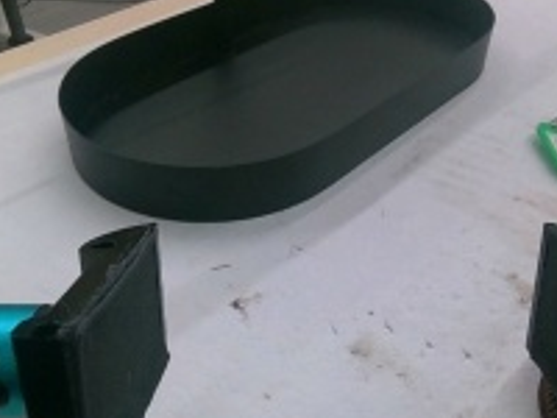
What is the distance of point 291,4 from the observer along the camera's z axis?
1.471ft

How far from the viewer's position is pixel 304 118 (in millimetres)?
347

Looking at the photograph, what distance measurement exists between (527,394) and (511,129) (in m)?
0.181

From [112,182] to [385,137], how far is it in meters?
0.140

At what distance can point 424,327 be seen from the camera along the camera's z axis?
0.741 ft

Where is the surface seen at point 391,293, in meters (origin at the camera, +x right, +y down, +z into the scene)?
(0.045, 0.034, 0.240)

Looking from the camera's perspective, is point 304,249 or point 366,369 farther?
point 304,249

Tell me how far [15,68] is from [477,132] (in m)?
0.291

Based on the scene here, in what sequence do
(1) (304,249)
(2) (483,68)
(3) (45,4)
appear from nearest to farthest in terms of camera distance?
1. (1) (304,249)
2. (2) (483,68)
3. (3) (45,4)

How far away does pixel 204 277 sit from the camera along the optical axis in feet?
0.813

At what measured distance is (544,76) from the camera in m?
0.391

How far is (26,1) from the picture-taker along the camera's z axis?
213.6 centimetres

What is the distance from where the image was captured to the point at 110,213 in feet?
0.922

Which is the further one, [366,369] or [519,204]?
[519,204]

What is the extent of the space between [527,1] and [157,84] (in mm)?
315

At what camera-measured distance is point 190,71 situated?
1.275 feet

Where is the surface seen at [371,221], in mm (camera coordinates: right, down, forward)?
(43, 6, 276)

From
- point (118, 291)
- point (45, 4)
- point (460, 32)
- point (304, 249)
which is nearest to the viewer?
point (118, 291)

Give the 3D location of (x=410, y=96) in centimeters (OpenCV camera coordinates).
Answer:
(7.0, -5.9, 32.3)

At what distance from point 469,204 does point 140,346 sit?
0.724 feet

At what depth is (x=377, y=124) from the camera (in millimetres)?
308

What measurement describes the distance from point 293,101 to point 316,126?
0.102 feet

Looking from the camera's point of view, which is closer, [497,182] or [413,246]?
[413,246]
